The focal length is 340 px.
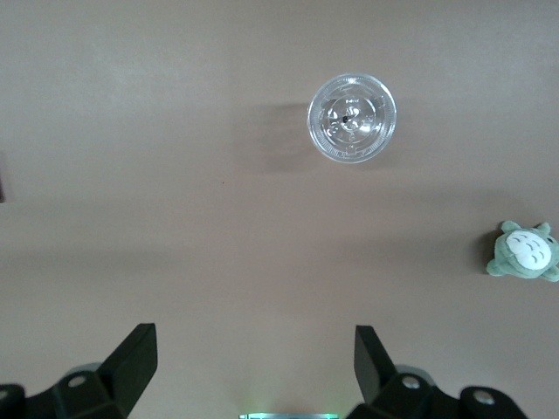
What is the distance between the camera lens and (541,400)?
63.7 centimetres

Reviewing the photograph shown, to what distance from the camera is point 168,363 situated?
636mm

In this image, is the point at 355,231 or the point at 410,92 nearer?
the point at 410,92

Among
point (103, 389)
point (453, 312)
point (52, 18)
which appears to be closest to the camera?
point (103, 389)

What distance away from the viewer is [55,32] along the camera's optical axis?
486mm

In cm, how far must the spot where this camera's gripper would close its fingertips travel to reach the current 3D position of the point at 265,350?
50.1

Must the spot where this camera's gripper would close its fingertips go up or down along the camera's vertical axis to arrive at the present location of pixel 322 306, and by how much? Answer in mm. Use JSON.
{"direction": "down", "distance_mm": 110}

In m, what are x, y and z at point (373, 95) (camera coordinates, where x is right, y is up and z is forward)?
(0.100, 0.127, 0.369)

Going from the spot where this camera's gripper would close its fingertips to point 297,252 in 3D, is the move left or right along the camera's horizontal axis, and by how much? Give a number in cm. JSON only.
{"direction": "right", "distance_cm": 3.7}

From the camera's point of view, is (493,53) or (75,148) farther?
(75,148)

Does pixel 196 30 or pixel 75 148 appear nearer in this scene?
pixel 196 30

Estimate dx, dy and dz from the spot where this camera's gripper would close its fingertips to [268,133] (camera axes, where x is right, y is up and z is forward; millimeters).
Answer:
(-9, 177, 354)

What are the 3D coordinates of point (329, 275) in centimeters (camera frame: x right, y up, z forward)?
(8.2, -11.1, 57.9)

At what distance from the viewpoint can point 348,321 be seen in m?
0.60

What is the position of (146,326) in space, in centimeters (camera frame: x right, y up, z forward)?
(-5.7, -4.9, 14.1)

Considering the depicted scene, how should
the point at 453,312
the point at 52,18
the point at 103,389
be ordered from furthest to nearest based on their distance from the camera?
the point at 453,312, the point at 52,18, the point at 103,389

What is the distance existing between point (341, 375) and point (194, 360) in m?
0.28

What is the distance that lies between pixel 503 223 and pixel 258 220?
0.40 meters

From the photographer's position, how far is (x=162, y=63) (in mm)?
494

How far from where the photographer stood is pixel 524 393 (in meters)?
0.64

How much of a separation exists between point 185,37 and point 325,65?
0.676 ft

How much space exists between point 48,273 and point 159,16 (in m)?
0.47

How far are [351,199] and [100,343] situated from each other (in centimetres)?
53.2

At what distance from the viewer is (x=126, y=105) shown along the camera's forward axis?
511 mm

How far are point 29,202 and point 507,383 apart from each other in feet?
2.99

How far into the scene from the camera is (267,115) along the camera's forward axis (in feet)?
1.68

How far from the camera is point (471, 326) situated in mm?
600
